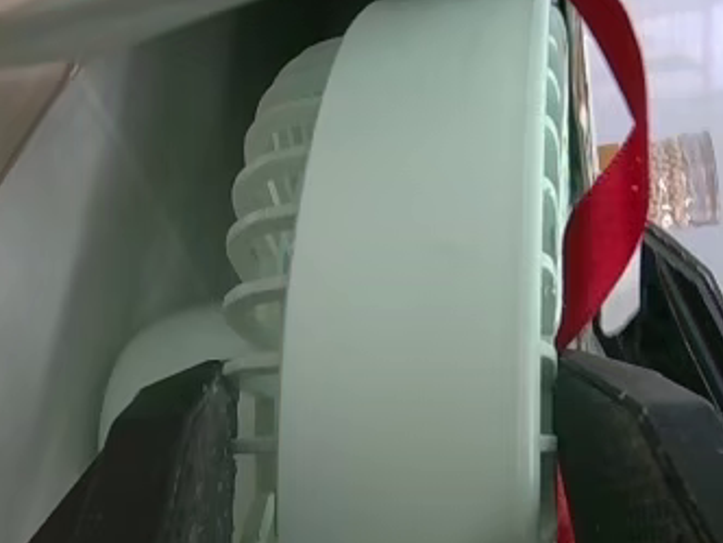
[request] camera to the spot at <530, 269> distance pls
A. 2.3 inches
B. 1.5 inches
C. 3.4 inches
[reply] C
[request] Distance of the spot at <40, 297> from the lens?
A. 3.5 inches
B. 5.5 inches
[reply] B
[request] please estimate depth for the spot at <591, 509>
A. 2.2 inches
B. 3.1 inches
[reply] B
[request] Depth to the spot at <460, 365>, please.
A. 1.8 inches
B. 3.3 inches
[reply] B
